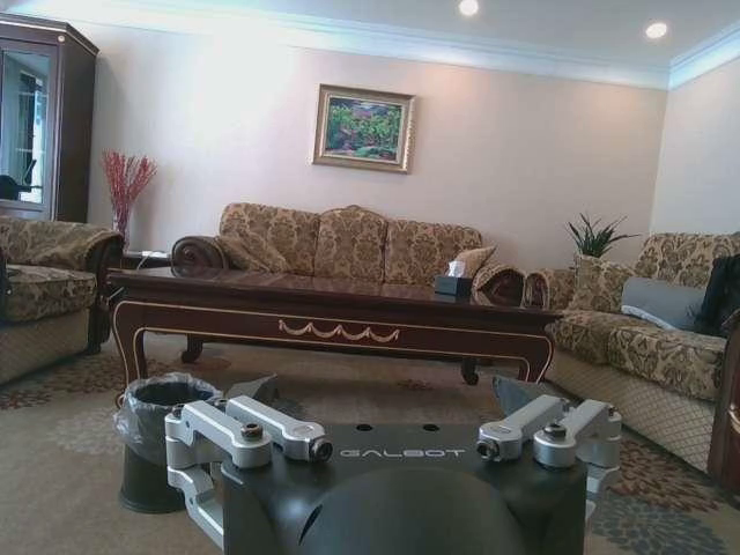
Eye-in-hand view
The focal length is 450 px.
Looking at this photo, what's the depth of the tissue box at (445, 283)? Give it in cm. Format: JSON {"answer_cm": 205.6}
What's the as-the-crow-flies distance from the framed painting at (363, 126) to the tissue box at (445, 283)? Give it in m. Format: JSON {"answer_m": 2.154}
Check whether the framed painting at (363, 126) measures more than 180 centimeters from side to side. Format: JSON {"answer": false}
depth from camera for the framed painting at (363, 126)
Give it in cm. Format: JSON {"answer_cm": 374.2}
